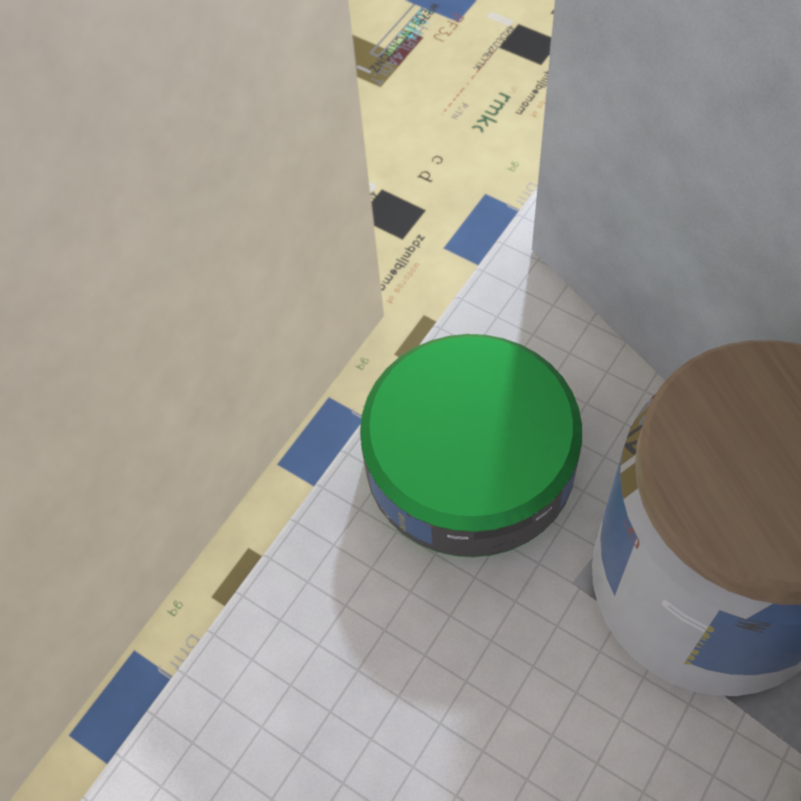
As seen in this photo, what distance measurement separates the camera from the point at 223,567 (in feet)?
3.605

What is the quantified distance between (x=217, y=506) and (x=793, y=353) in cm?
82.9

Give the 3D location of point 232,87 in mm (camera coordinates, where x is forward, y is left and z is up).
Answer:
(768, 120, 224)

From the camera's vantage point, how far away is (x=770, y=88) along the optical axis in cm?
30.2

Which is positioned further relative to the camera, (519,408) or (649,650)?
(519,408)

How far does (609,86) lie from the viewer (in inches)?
14.42

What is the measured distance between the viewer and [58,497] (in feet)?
2.707

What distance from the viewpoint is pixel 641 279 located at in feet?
1.380

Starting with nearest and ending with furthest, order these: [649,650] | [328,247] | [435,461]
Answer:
1. [649,650]
2. [435,461]
3. [328,247]

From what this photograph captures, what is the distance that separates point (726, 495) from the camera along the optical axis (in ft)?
1.005

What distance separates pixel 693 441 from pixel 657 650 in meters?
0.088

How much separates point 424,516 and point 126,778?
142mm

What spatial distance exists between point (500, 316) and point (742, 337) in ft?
0.388

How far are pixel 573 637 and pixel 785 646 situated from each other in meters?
0.091

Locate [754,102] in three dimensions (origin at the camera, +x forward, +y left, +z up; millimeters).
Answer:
(311, -103, 87)

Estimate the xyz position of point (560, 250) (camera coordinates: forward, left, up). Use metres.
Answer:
(0.464, -0.069, 0.065)

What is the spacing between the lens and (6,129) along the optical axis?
60.0cm

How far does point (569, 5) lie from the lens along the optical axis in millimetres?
360

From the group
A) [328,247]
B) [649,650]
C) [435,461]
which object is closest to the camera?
[649,650]

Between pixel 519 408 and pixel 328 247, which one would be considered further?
pixel 328 247

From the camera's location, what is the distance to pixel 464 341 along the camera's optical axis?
0.424 meters

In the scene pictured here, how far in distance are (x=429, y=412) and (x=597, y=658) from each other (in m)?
0.111
